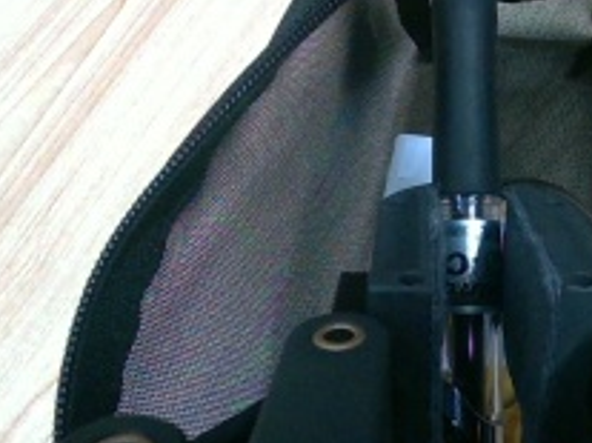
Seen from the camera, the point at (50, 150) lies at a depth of 199 mm.
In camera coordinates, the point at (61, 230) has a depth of 187 mm.
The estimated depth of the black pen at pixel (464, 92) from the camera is 102 mm.
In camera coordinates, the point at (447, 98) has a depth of 104 mm.
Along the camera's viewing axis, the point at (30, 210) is 193 mm out.
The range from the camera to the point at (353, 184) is 163 mm.
